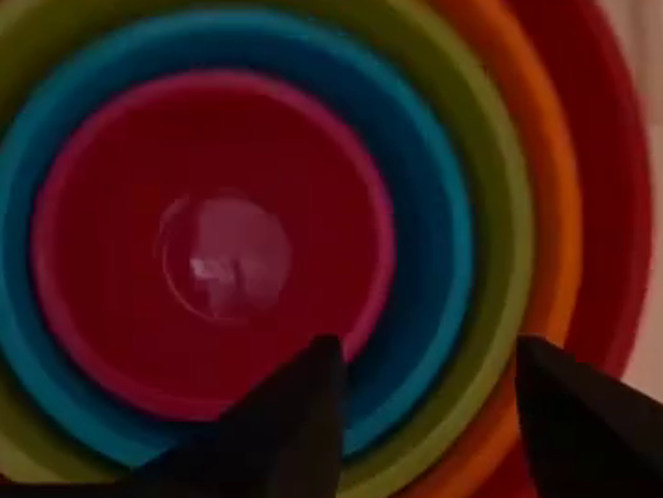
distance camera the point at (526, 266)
19.1 centimeters
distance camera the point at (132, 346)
18.6 centimeters
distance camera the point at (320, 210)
21.0 centimeters
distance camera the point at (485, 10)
19.5 centimeters
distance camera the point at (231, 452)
6.5 centimeters
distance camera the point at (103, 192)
19.9 centimeters
